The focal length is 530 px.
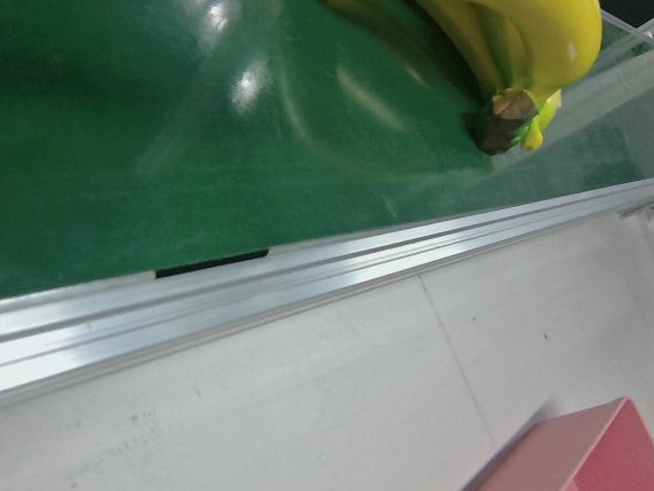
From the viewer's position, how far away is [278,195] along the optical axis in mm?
201

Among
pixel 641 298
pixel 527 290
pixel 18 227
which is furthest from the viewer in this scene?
pixel 641 298

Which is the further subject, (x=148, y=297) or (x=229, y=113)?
(x=229, y=113)

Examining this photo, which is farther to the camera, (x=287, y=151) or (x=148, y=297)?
(x=287, y=151)

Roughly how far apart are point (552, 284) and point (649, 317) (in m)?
0.324

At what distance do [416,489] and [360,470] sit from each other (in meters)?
0.065

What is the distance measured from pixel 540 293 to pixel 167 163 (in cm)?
67.0

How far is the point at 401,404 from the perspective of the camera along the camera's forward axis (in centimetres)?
49.2

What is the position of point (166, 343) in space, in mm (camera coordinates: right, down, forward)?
(-48, 29, 157)

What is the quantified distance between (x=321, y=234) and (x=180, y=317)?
0.070 m

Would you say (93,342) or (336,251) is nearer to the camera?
(93,342)

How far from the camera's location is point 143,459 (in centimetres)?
32.6

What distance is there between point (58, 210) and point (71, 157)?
0.058 feet

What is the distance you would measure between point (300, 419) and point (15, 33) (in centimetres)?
33.5

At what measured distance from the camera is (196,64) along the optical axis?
0.662 feet

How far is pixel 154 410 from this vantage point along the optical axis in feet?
1.123

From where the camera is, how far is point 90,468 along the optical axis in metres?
0.305

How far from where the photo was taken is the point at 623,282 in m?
0.952

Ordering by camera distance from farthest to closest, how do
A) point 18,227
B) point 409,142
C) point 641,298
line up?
point 641,298 → point 409,142 → point 18,227

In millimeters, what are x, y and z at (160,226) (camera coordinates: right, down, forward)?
(-52, -6, 164)

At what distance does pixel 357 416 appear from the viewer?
0.452 meters

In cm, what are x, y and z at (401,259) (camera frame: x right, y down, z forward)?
(3.4, 0.6, 24.0)

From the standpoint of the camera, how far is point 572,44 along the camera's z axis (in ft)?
0.918
